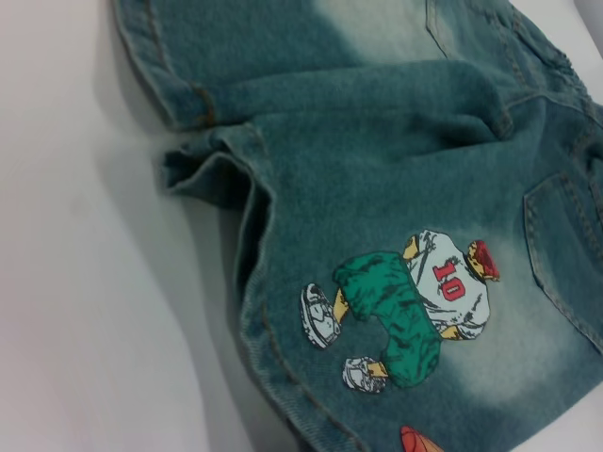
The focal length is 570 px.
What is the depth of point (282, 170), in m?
0.226
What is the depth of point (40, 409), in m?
0.145
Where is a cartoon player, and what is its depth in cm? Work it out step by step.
Location: (415, 301)
Endpoints: (377, 253), (435, 368)
Span in the image = √((435 − 377)² + (368 − 253)²) = 129 px
True span ≈ 5.7 cm
Distance = focal length × true span / span in the image = 570 × 5.7 / 129 = 25.2 cm
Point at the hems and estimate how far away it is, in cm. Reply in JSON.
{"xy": [255, 217], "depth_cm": 19.7}
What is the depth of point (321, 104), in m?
0.241
